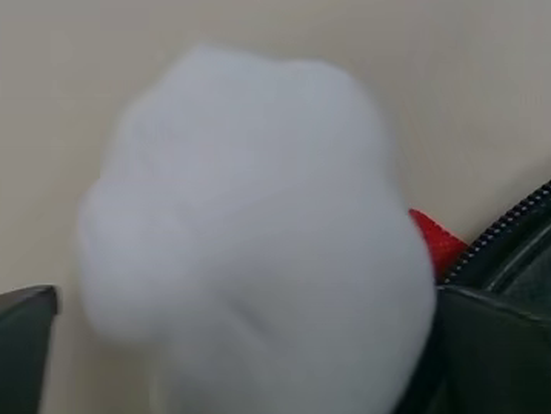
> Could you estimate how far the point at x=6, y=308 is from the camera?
About 7.5 centimetres from the camera.
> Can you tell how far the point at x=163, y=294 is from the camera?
8.3 centimetres from the camera.
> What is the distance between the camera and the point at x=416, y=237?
I'd say 10.2 centimetres.
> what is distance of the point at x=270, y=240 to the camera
Close to 8.6 centimetres.
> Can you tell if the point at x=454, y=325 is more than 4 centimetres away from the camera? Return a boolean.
True
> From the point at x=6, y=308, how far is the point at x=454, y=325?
About 6.2 centimetres apart.
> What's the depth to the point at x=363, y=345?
Estimated at 8.7 centimetres.
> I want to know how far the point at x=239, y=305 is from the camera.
The depth is 8.3 centimetres.
